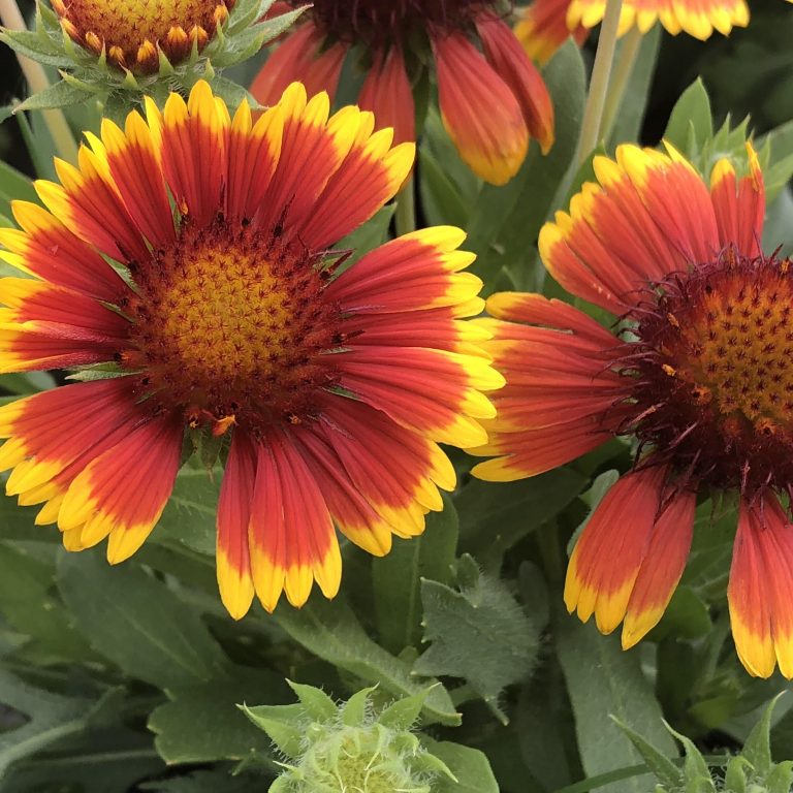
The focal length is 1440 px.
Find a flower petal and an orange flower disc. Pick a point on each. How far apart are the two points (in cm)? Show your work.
Flower petal: at (236, 528), depth ~ 17.9 cm
Orange flower disc: at (233, 327), depth ~ 18.3 cm
Offset in the image plane ~ 2.5 cm
Depth offset = 18.3 - 17.9 = 0.4 cm
Straight-line distance = sqrt(offset in the image plane**2 + depth offset**2) = sqrt(2.5**2 + 0.4**2) = 2.5 cm
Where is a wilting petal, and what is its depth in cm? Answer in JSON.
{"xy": [479, 109], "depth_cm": 21.5}
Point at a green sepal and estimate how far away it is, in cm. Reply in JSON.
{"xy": [280, 725], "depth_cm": 17.2}
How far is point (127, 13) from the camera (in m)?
0.179
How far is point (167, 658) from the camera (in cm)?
22.4
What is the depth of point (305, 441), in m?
0.187
